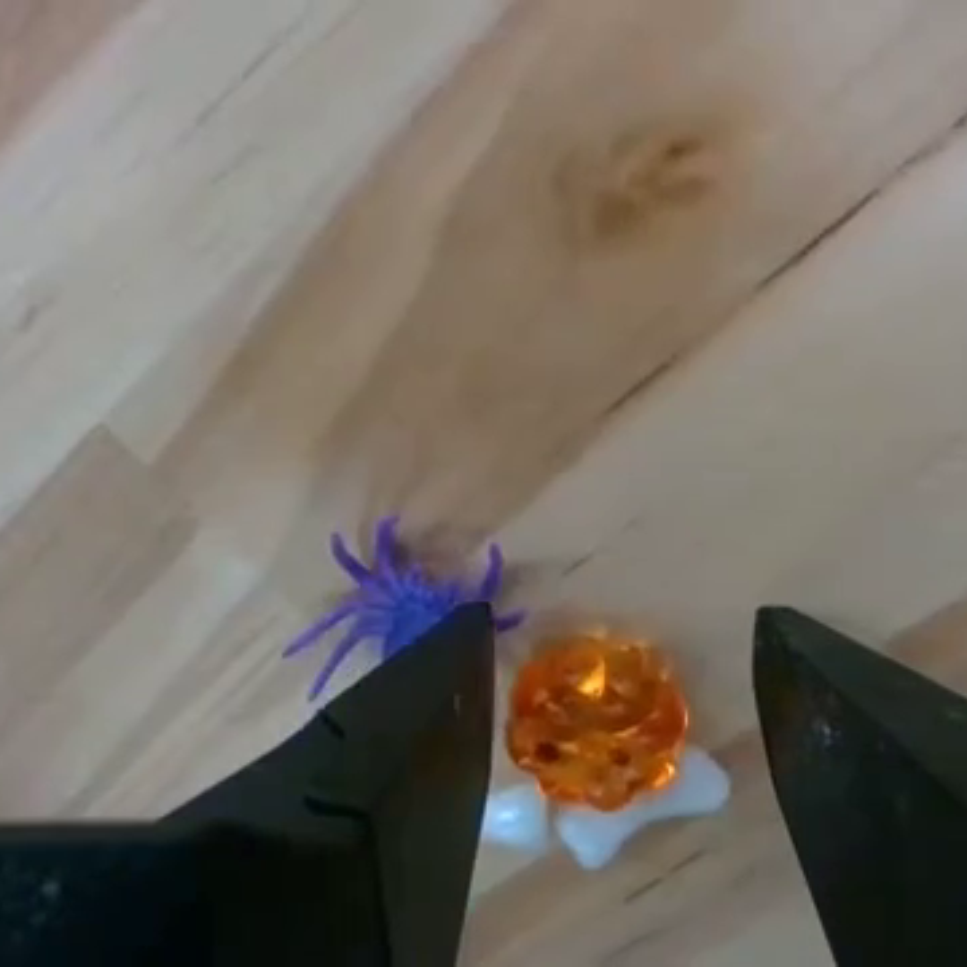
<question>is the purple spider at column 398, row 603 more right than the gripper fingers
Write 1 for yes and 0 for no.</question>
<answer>0</answer>
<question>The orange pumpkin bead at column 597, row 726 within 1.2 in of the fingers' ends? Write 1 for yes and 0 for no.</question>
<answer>1</answer>
